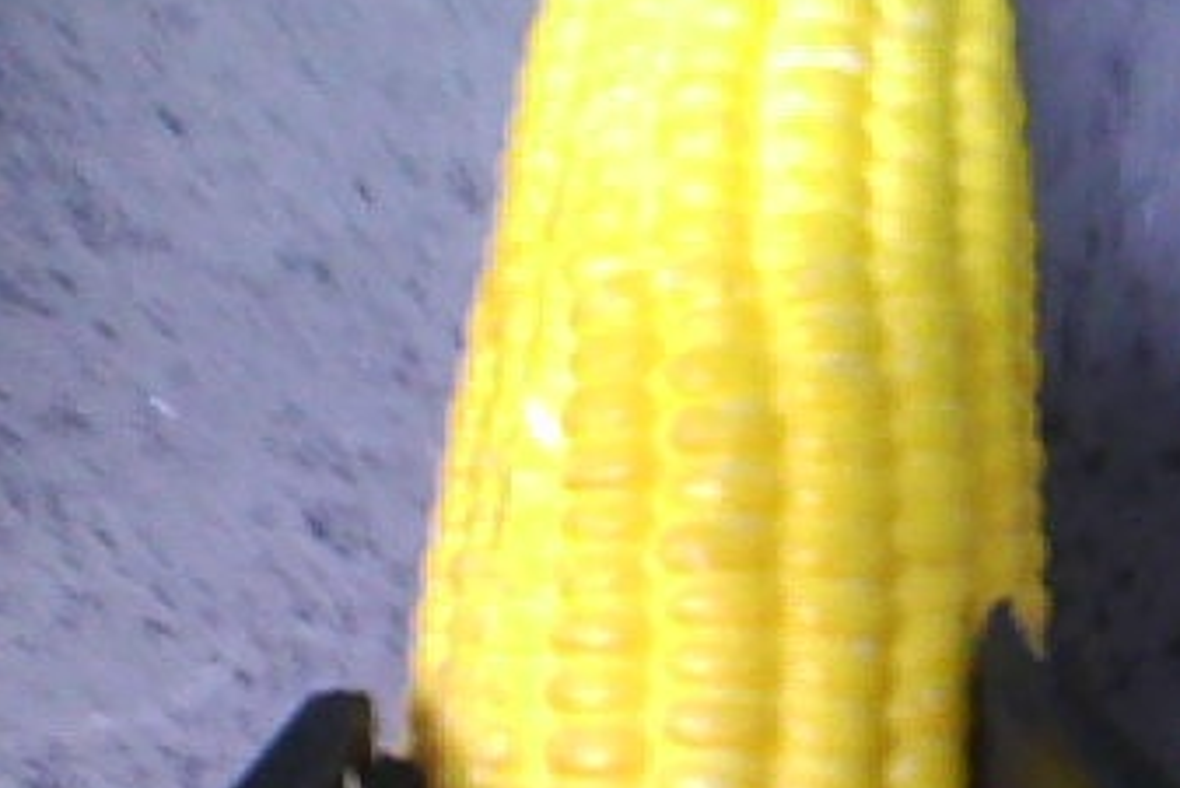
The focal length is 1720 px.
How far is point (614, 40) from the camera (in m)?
0.13
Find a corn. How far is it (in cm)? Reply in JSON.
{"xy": [754, 527], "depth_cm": 10.2}
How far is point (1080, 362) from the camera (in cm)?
18.0
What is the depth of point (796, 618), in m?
0.10
